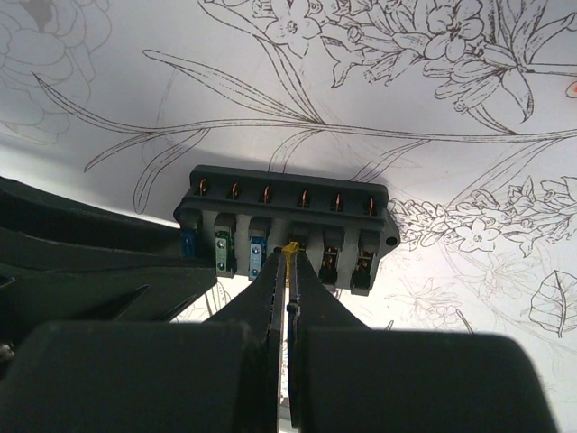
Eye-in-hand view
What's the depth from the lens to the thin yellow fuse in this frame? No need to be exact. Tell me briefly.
Around 6 inches.

